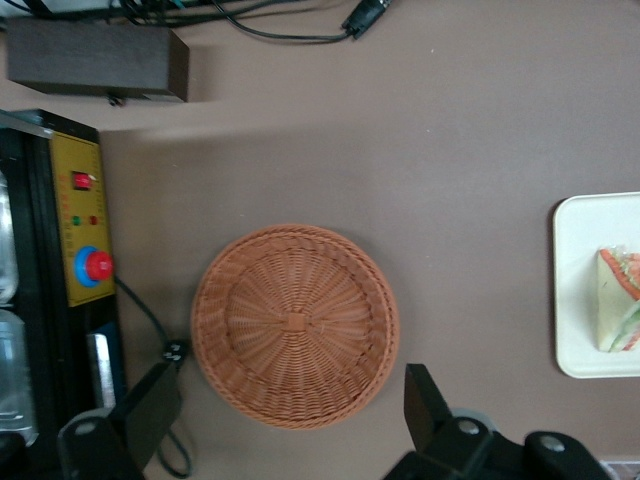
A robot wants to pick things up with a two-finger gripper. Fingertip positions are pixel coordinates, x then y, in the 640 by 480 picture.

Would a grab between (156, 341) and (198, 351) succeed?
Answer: No

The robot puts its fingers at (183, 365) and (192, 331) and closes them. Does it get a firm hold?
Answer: No

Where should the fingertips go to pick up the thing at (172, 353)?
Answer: [[174, 358], [179, 332]]

